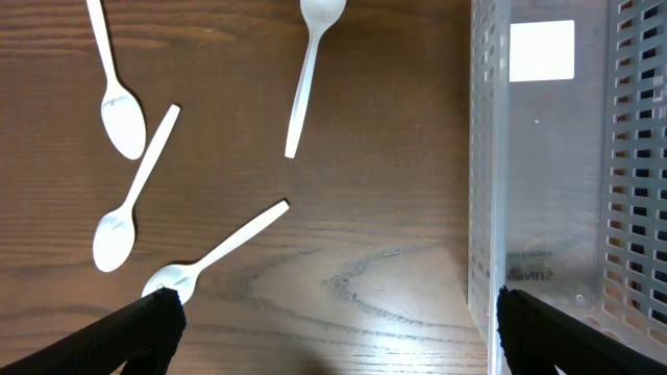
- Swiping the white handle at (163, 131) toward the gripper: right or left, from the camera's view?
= right
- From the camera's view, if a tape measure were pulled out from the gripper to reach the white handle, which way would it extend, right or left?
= left
